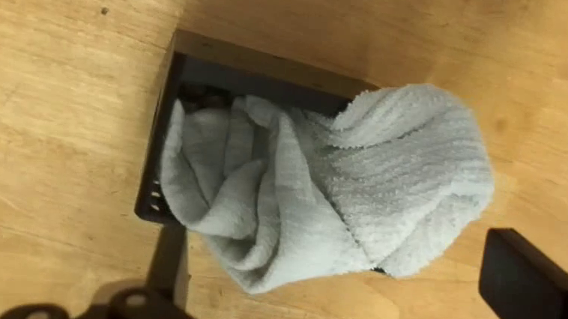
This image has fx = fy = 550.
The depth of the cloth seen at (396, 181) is 0.24 meters.
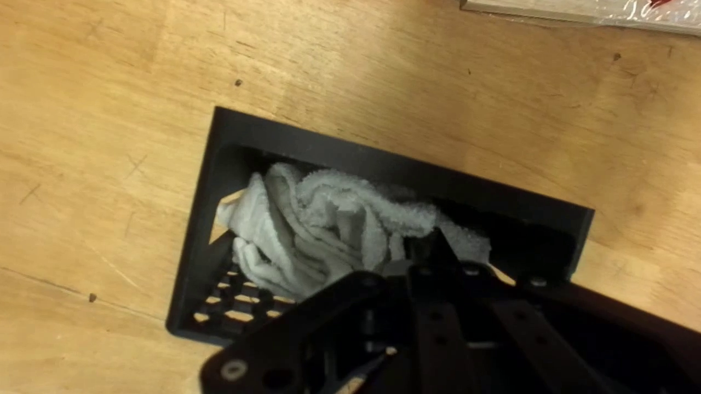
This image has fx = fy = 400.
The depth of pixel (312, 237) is 0.19 meters.
